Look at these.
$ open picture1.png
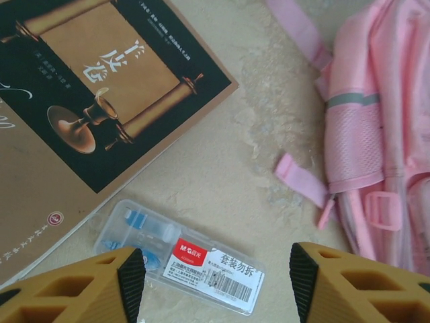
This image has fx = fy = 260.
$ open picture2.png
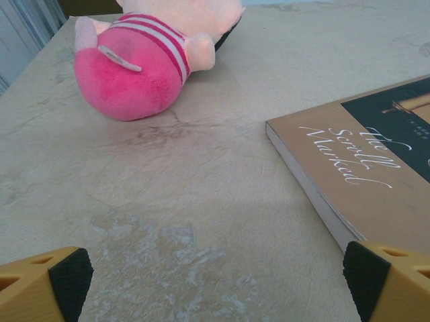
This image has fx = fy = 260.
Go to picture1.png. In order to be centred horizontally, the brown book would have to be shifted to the right.
